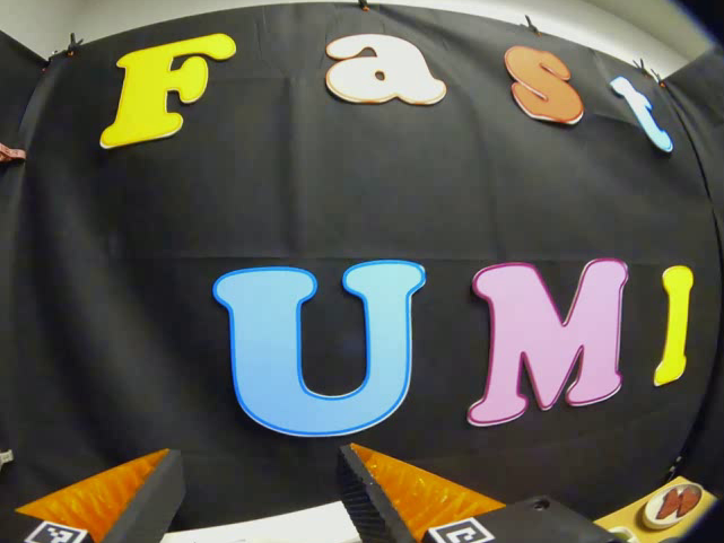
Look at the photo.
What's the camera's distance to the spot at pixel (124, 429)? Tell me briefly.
Seen from the camera, the spot at pixel (124, 429) lies at a depth of 45.8 cm.

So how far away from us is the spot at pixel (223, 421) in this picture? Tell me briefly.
The spot at pixel (223, 421) sits 49.1 cm from the camera.

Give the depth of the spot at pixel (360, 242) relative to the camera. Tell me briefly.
The range from the camera to the spot at pixel (360, 242) is 57.3 cm.

